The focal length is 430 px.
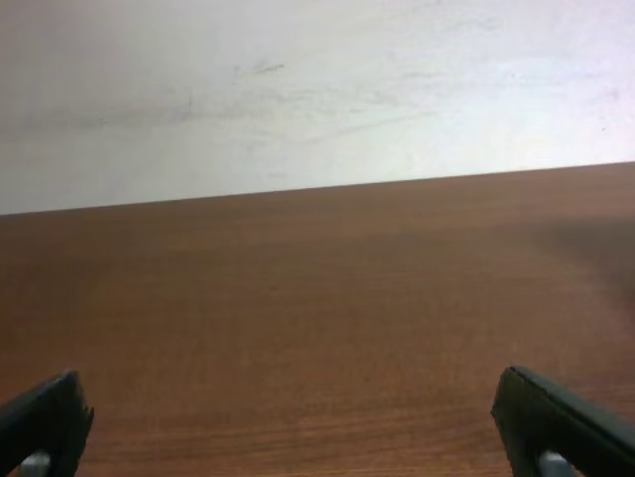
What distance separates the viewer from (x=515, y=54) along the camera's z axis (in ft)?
1.82

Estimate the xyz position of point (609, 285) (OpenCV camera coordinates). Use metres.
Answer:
(0.259, 0.042, 0.392)

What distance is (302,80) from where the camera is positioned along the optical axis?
560 mm

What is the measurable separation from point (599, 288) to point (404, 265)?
6.77 inches

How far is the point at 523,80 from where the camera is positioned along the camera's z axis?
572 millimetres

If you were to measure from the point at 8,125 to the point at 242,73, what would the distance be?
0.34 meters

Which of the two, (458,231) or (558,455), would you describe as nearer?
(558,455)

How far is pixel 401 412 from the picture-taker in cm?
28.9

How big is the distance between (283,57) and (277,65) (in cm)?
1.3

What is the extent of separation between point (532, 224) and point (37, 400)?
0.52 meters

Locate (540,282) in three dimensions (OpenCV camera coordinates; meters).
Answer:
(0.204, 0.041, 0.402)

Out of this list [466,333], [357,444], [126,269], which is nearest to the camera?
[357,444]

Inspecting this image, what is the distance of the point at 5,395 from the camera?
32.1cm

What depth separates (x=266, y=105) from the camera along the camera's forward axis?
0.57 m

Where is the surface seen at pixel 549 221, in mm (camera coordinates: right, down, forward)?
(263, -19, 499)

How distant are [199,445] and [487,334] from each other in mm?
232

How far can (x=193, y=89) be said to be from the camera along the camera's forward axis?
0.56 m

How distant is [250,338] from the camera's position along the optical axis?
36.2cm

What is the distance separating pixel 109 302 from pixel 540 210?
0.50 m

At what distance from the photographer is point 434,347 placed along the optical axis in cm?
34.0

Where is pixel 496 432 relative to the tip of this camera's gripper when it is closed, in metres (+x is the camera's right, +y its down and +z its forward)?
(0.118, 0.088, 0.178)

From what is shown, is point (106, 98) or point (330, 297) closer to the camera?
point (330, 297)

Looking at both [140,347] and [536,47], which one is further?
[536,47]

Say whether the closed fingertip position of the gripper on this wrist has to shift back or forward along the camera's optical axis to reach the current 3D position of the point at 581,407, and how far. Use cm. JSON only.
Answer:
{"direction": "back", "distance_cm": 2.1}

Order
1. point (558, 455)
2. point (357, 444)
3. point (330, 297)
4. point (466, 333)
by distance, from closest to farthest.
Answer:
1. point (558, 455)
2. point (357, 444)
3. point (466, 333)
4. point (330, 297)

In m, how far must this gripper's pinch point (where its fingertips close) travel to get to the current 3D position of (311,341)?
0.26

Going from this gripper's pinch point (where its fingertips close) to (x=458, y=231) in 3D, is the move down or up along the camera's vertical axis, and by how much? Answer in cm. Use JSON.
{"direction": "up", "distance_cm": 4.2}
